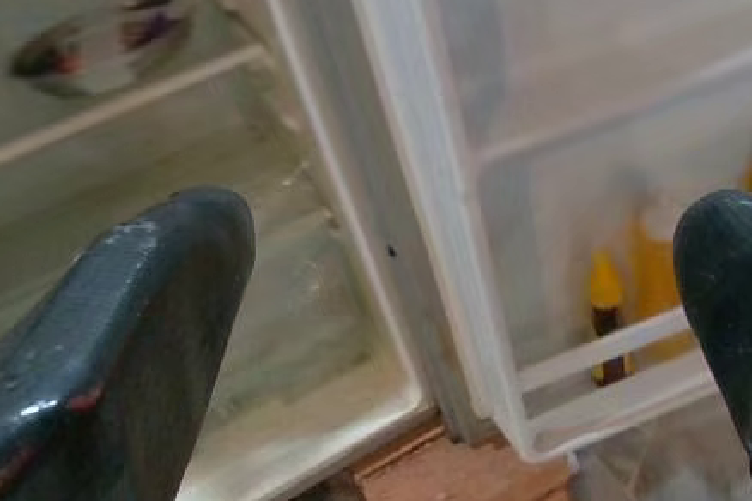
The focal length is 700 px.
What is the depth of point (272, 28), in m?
0.432
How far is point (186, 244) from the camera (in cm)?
7.8
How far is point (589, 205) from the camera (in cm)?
56.1
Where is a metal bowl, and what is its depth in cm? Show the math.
Position in the image: (54, 62)
Endpoints: (26, 80), (193, 16)
Size in the image = sqrt((193 - 26)^2 + (80 - 16)^2) = 179 px
True size: about 15.7 cm
Depth = focal length * true size / size in the image = 700 * 15.7 / 179 = 61.4 cm
